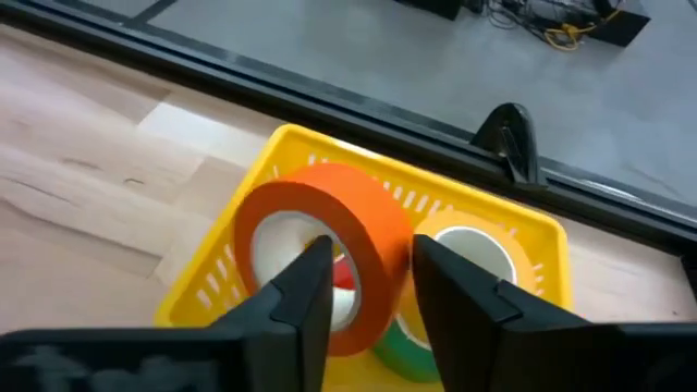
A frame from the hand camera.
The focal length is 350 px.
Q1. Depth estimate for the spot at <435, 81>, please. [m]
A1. 1.82 m or so.

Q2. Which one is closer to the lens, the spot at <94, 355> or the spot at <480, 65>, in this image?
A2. The spot at <94, 355> is nearer the lens.

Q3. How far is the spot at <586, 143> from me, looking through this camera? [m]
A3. The camera is 1.77 m from the spot at <586, 143>.

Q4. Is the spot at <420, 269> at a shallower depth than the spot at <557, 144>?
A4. Yep.

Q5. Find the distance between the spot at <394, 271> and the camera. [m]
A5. It's 0.10 m away.

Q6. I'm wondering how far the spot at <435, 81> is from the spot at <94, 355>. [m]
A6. approx 1.95 m

